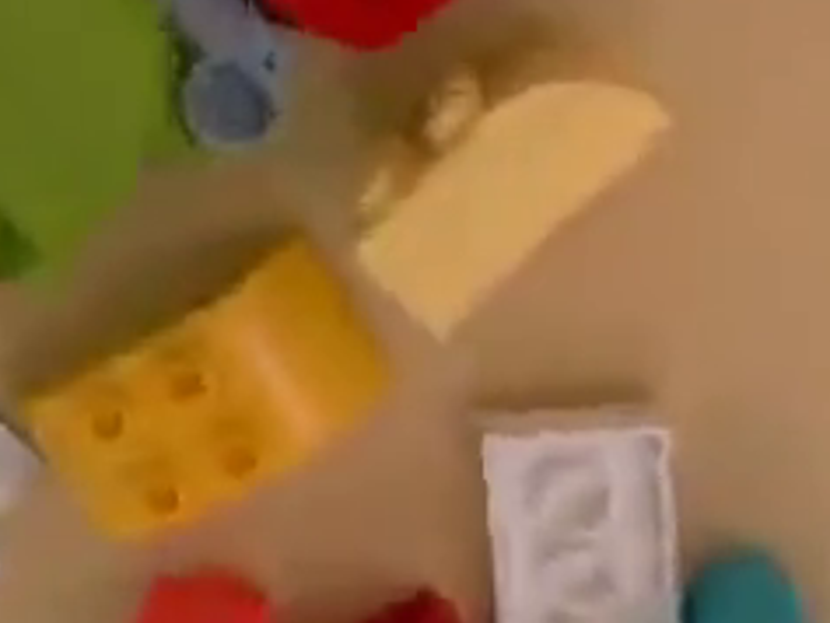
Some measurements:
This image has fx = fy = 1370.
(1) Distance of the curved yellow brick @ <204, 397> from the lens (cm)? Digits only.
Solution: 22.9
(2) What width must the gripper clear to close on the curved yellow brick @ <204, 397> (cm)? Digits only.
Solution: 3.3
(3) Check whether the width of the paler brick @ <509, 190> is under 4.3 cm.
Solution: yes
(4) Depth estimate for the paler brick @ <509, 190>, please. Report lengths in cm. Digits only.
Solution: 19.9
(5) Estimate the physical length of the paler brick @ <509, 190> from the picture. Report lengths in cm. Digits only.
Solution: 4.7
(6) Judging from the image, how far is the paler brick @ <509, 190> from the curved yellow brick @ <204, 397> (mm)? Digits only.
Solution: 66
